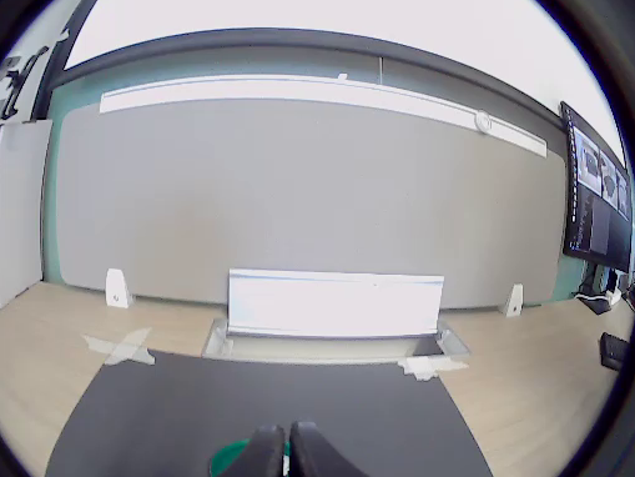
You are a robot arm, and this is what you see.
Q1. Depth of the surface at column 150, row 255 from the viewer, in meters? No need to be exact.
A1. 0.47 m, roughly.

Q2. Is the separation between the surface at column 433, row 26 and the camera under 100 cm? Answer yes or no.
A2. yes

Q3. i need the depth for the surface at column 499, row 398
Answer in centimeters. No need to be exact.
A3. Around 30 cm.

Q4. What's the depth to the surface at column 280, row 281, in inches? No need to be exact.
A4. About 19 in.

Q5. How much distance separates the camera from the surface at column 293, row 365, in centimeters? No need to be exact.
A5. The depth is 39 cm.

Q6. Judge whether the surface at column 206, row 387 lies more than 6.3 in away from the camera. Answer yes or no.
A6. yes

